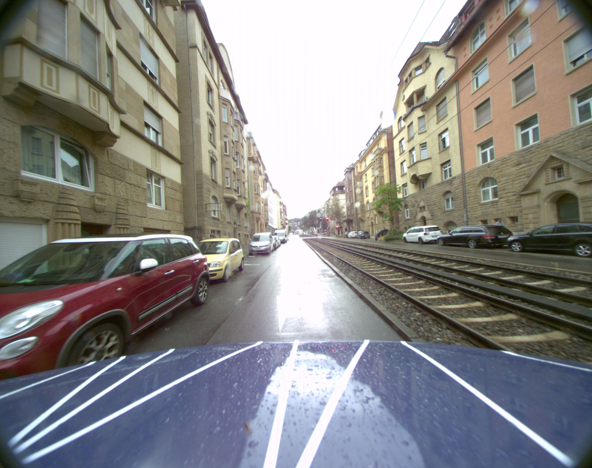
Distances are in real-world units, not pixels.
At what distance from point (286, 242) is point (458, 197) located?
24.8 meters

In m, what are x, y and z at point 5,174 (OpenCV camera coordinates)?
(-6.92, -1.47, 4.93)

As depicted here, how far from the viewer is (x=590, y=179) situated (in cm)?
1104

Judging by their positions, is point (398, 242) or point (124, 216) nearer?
point (124, 216)

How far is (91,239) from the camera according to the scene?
24.1 ft

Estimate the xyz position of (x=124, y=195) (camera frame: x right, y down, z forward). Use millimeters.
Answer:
(-6949, -1632, 8370)

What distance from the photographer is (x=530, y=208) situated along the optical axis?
1407 cm

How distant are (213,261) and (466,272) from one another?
932cm

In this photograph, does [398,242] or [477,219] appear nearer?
[477,219]

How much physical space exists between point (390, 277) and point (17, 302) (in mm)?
8546

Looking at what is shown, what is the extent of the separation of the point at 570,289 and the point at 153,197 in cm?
1542

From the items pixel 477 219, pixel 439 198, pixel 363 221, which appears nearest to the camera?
pixel 477 219

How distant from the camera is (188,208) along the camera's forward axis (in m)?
15.5

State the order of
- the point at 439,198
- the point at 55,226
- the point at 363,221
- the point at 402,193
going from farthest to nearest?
the point at 363,221 > the point at 402,193 > the point at 439,198 > the point at 55,226

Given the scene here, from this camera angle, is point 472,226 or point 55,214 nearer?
point 55,214

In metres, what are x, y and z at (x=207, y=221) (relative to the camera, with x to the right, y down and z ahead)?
(-6.92, -1.16, 16.09)

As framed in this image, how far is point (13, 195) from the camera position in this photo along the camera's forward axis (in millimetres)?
4986

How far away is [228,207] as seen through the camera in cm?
2188

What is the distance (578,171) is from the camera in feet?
38.5

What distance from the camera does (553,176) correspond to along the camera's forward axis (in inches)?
510

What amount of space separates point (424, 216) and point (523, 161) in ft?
39.5

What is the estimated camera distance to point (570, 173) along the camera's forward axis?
39.5 feet

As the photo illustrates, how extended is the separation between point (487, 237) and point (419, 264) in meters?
6.09
